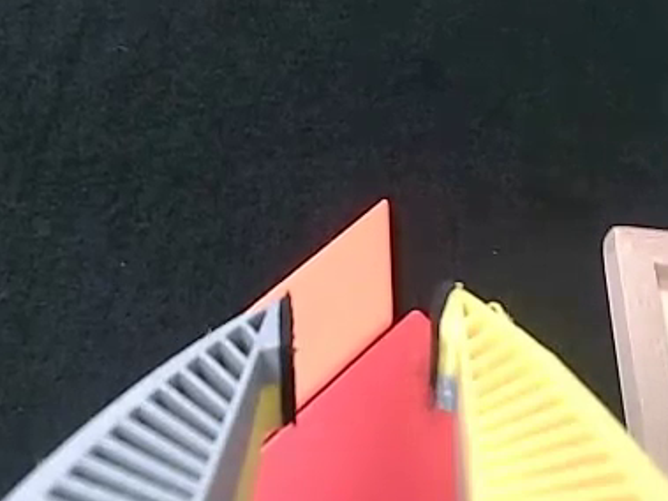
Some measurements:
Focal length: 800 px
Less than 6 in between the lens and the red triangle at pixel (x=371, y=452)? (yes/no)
No.
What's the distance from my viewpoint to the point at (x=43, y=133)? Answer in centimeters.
About 22.2 cm.
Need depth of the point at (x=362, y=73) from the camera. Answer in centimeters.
About 24.1 cm.
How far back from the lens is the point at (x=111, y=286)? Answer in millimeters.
About 202 mm.
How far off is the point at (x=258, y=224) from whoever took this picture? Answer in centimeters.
About 21.4 cm.
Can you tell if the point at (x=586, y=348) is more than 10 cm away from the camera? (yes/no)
Yes.
